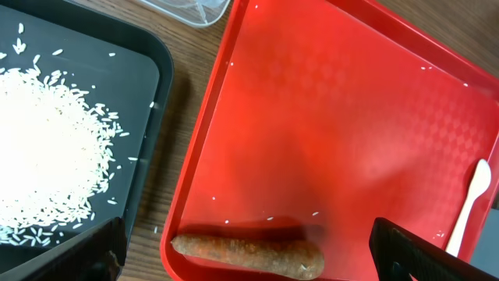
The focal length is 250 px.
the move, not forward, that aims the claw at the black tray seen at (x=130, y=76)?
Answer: I'd say 9.1 cm left and 3.1 cm up.
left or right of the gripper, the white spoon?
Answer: Right, I think.
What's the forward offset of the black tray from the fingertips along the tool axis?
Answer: Roughly 12.4 cm.
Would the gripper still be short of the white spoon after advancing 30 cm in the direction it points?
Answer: No
